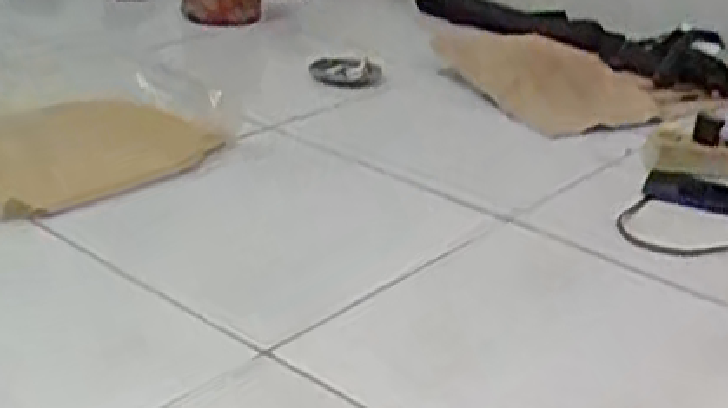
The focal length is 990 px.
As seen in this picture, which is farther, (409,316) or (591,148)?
(591,148)

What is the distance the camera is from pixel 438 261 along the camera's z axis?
1045 mm

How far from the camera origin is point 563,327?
997 mm

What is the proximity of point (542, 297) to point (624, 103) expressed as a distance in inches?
23.95

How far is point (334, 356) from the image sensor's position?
0.915 meters

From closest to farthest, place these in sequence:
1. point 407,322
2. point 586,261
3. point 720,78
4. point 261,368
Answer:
1. point 261,368
2. point 407,322
3. point 586,261
4. point 720,78

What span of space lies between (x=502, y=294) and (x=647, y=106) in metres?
0.614

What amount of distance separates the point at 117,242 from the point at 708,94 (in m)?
0.978

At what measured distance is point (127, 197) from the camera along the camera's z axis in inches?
42.29

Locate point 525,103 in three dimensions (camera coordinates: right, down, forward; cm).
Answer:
(24.9, -15.5, 153.3)

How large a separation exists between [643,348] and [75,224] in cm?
60.2

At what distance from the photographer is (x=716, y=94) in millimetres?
1595

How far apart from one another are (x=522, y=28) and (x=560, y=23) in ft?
0.253

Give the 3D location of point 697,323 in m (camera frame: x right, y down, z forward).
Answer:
(0.343, 0.123, 1.014)

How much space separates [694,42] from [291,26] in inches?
30.85

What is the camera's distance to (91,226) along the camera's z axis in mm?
1066

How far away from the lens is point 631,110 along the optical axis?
1528 mm

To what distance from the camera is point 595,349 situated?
0.983 m

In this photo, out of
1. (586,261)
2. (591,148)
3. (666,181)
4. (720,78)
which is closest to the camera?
(586,261)

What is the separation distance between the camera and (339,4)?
2229 mm

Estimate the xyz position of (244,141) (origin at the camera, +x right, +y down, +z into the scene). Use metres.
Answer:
(-0.153, -0.080, 1.277)

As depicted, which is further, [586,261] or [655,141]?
[655,141]

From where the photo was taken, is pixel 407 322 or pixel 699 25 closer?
pixel 407 322
